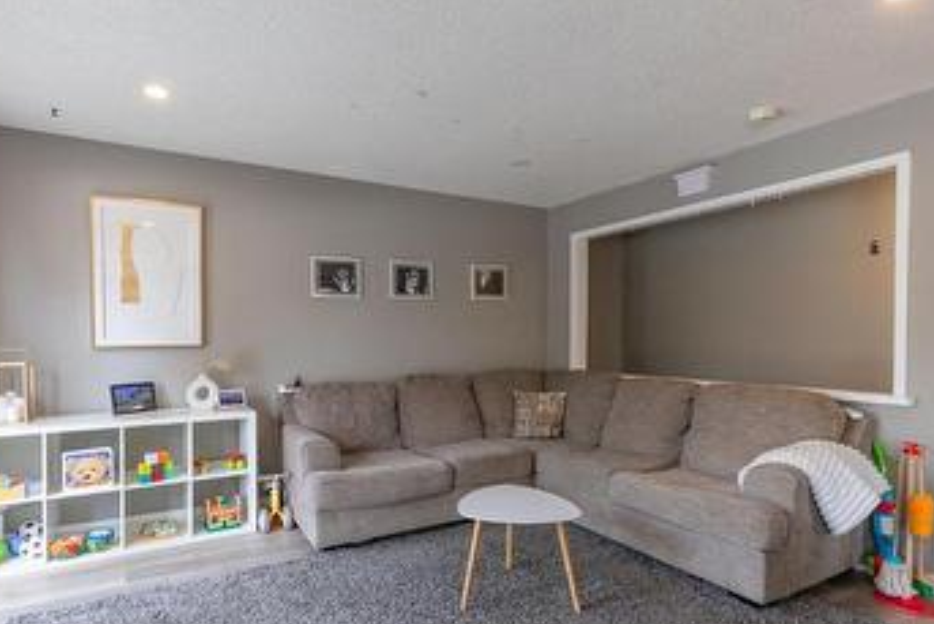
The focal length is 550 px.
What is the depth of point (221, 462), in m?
3.441
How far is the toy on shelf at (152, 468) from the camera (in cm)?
325.8
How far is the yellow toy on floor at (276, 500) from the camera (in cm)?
352.9
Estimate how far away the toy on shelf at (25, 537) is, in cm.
294.9
